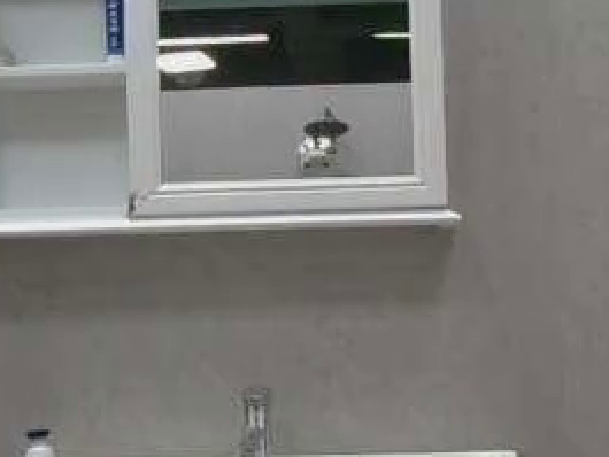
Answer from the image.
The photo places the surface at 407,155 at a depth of 4.5 feet.
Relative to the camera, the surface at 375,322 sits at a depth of 4.7 feet.
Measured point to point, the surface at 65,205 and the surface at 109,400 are 1.1 feet apart.
